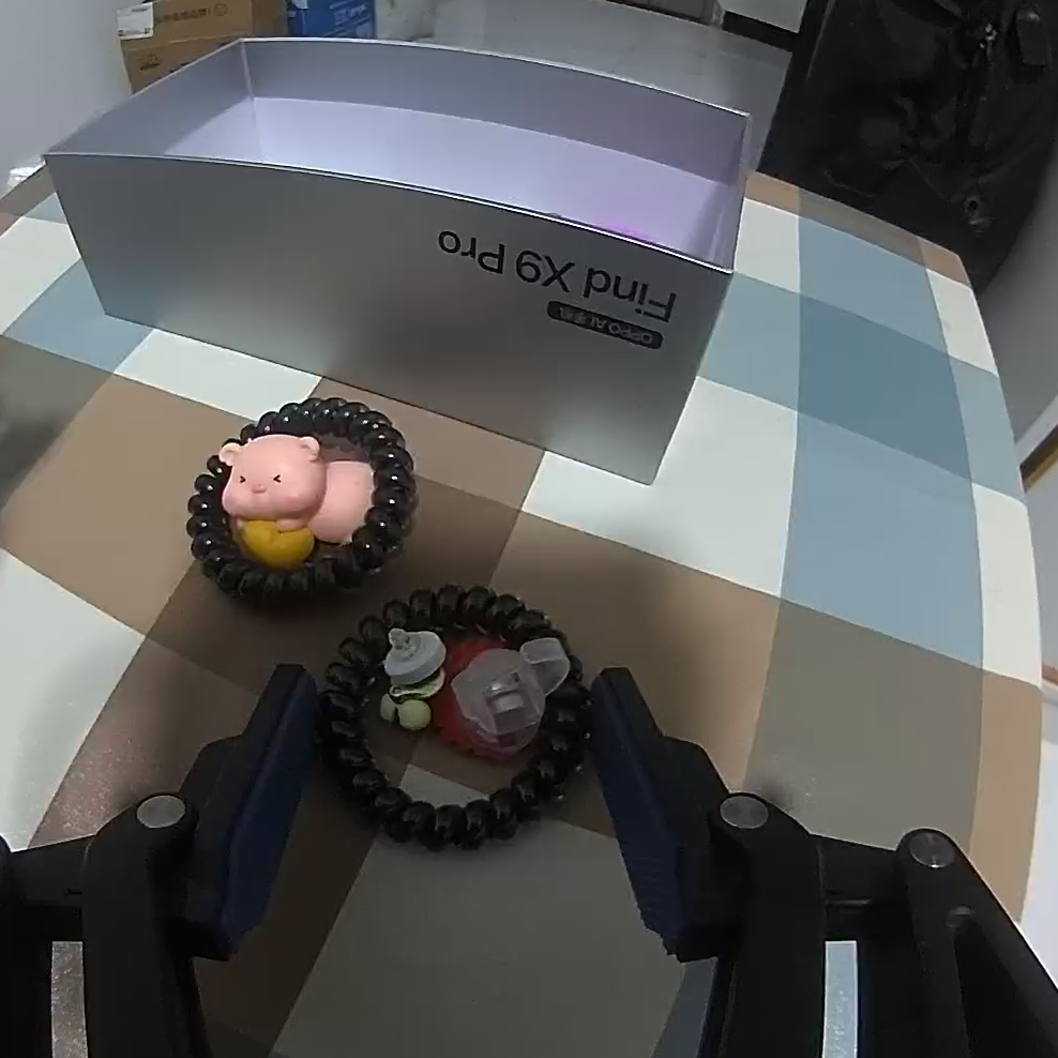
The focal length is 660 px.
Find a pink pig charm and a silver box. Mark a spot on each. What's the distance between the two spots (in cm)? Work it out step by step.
Pink pig charm: pixel (280, 477), depth ≈ 12.9 cm
Silver box: pixel (500, 244), depth ≈ 11.7 cm
Offset across the image ≈ 6.1 cm
Depth offset = 12.9 − 11.7 = 1.2 cm
Straight-line distance = √(offset across the image² + depth offset²) = √(6.1² + 1.2²) = 6.2 cm
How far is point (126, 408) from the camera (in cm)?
16.6
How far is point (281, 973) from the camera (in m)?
0.094
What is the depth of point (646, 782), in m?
0.083
